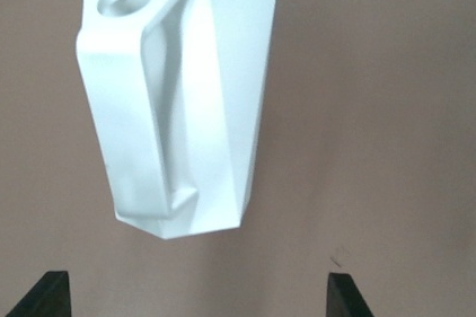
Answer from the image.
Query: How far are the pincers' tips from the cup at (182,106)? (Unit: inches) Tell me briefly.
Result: Right now, the cup at (182,106) is 2.9 inches from the gripper tips.
